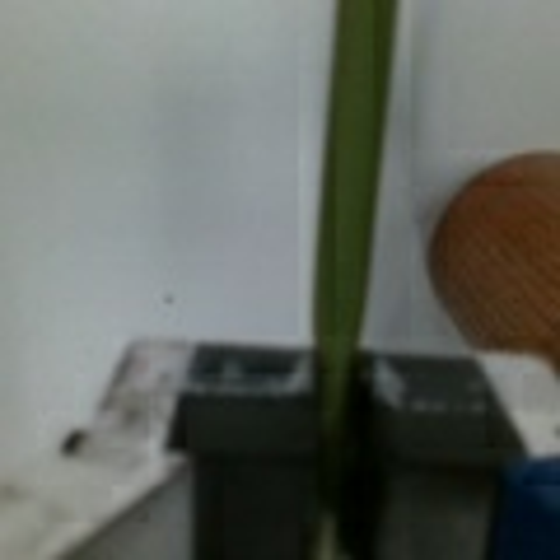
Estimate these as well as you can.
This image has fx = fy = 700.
How far away does the spot at <35, 114> sit from the point where this was shot? Tell me briefly.
Somewhere near 268 millimeters.
what is distance between the spot at <35, 114> and the spot at <301, 16>
Answer in a sentence.
The distance is about 106 millimeters.
How much distance lies between the spot at <329, 35> and the spot at <147, 198>, point to point? Tell me briefly.
Roughly 95 millimeters in a straight line.
Need depth of the spot at <403, 30> from the camera. Answer in a sentence.
I'd estimate 260 millimeters.
Could you estimate how far the spot at <16, 189> is from the camera? Tell me briefly.
About 278 millimeters.
Please compute the straight-line distance between the spot at <16, 189> and the spot at <231, 21>. Tell me briefly.
105 millimeters
Could you estimate how far the spot at <231, 21> is from the camera? Tell me briefly.
266 millimeters.
